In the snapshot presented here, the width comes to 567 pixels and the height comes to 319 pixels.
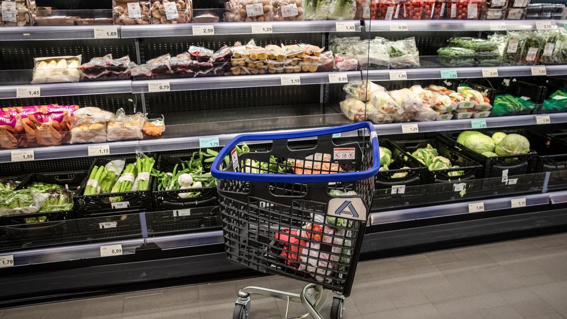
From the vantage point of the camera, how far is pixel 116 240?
249cm

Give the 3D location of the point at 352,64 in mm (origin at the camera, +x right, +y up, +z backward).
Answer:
(461, 629, -2854)

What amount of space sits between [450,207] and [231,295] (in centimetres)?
158

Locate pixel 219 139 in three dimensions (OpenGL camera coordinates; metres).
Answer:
(-0.40, 0.13, -2.65)

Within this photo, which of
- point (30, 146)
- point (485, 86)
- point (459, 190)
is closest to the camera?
point (30, 146)

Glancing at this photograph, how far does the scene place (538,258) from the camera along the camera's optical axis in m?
2.86

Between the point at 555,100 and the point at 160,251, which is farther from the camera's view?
the point at 555,100

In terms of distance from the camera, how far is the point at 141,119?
2725 millimetres

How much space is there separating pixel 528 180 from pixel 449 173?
2.04ft

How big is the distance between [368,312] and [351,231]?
98 centimetres

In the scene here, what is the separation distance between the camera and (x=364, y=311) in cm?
239

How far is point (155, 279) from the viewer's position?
2.59m

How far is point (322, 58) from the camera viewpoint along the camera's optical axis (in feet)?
9.21

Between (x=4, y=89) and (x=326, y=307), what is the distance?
2.17 meters

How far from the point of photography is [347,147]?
1.96 metres

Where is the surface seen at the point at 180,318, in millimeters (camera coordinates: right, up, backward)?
(-560, -867, -2334)

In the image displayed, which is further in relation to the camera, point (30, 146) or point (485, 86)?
point (485, 86)

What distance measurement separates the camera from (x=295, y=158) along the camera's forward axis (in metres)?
1.94

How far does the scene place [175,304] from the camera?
96.1 inches

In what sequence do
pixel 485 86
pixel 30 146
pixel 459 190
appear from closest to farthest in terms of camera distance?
pixel 30 146, pixel 459 190, pixel 485 86

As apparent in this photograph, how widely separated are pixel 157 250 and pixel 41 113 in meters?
1.06

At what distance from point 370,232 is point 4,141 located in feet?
7.55

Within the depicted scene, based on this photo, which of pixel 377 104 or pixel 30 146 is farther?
pixel 377 104
